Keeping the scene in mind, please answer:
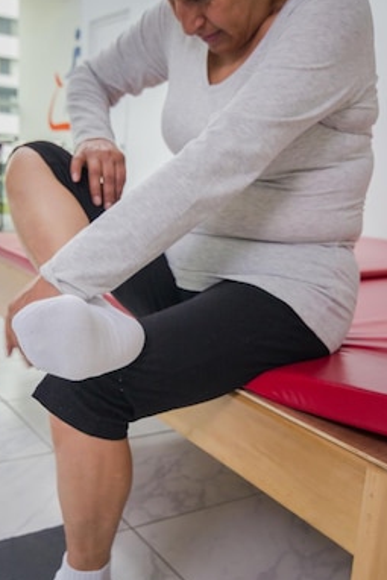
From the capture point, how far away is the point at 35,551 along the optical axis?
1.07 m

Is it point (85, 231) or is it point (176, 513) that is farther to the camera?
point (176, 513)

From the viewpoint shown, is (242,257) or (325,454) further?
(242,257)

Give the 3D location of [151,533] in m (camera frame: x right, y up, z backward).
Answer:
(-0.09, -0.49, -1.26)

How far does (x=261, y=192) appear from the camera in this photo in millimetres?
903

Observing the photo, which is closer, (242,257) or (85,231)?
(85,231)

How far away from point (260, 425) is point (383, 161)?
2.18 m

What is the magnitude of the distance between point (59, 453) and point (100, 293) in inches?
9.0

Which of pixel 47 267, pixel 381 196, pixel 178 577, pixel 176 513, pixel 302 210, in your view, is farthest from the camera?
pixel 381 196

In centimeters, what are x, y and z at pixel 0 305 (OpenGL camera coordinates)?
(-55, -5, -180)

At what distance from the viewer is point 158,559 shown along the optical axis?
118 centimetres

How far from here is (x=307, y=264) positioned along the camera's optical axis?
34.6 inches

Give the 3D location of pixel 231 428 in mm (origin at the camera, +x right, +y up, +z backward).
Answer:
(53, -194, -883)

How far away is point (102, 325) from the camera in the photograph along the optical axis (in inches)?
25.9

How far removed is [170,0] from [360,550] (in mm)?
743

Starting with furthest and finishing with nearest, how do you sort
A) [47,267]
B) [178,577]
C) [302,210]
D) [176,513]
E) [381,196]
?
[381,196], [176,513], [178,577], [302,210], [47,267]

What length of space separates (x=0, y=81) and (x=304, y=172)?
742 centimetres

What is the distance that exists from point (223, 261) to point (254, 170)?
21 cm

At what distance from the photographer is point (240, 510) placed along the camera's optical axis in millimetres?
1383

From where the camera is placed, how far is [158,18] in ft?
3.83

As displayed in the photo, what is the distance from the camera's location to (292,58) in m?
0.77

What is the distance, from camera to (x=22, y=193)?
1.01 metres

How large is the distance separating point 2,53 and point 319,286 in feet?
25.0
